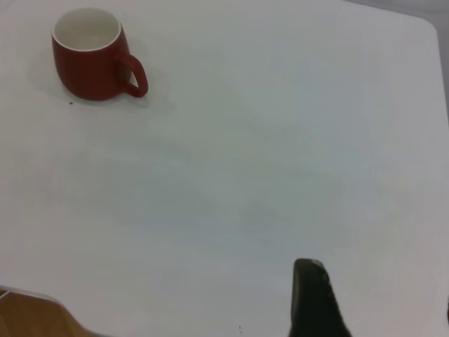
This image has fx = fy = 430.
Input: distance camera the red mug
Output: About 51.4 cm
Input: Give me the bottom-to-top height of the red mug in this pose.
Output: About 9.0 cm
